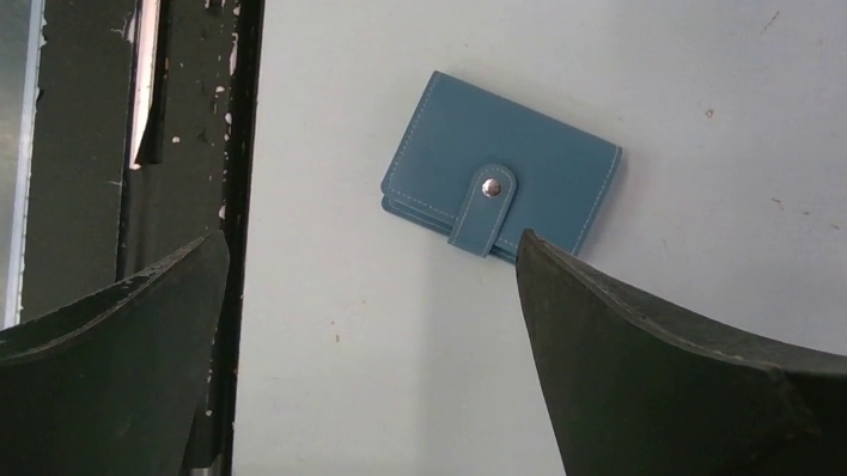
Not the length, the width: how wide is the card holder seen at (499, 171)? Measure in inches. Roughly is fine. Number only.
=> 4
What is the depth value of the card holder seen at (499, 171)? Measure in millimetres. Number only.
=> 255
